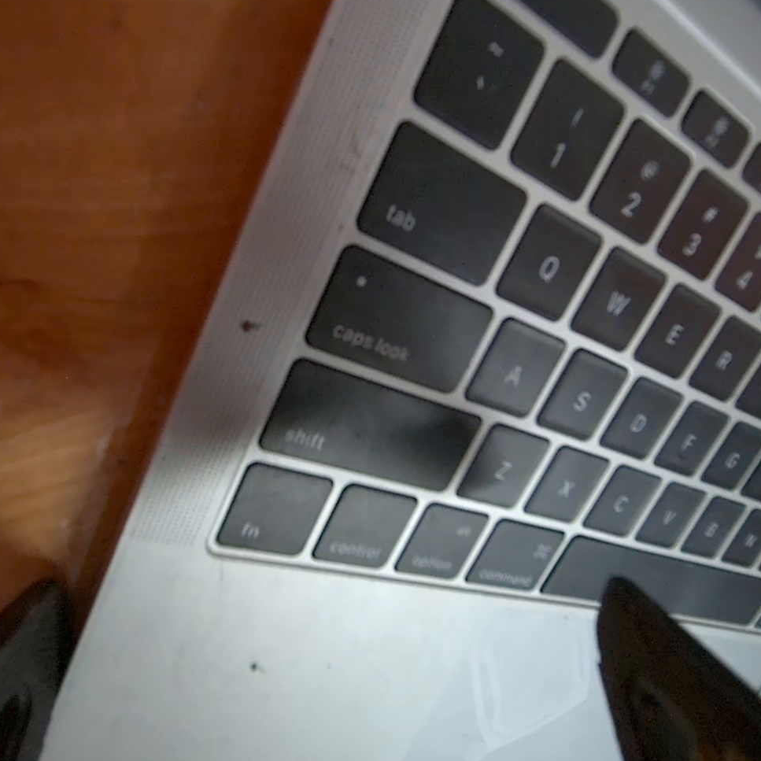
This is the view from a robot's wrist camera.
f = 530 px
to point at the slim silver-grey laptop how must the gripper move in left right and up down
A rough figure will do. Reply in plain English.

6 centimeters right and 4 centimeters up to line up with the slim silver-grey laptop.

What's the remaining forward stroke to the slim silver-grey laptop? A rough figure will do. Reply in plain English.

Approximately 3 centimeters.

